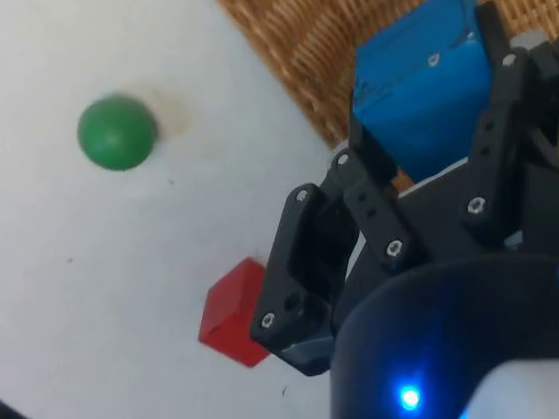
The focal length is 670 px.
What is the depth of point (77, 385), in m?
0.59
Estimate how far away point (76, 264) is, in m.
0.50
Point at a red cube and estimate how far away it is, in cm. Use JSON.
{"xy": [231, 304], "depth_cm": 47.2}
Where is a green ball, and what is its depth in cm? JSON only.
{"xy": [118, 133], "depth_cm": 38.8}
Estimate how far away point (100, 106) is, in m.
0.39
